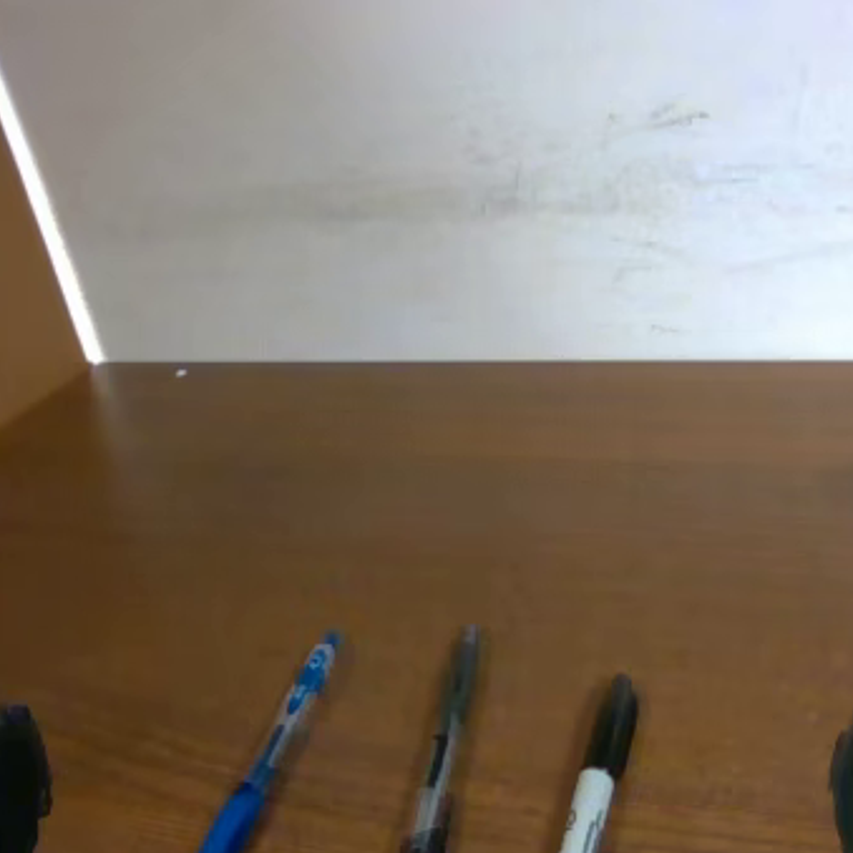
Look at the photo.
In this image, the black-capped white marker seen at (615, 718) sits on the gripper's right.
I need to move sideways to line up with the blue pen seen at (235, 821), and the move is 8 cm to the left.
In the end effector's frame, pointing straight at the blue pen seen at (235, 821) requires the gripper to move down.
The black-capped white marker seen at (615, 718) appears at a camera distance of 31 cm.
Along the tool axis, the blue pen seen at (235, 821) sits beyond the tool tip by 13 cm.
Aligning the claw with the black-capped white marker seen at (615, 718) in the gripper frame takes 6 cm to the right and 15 cm down.
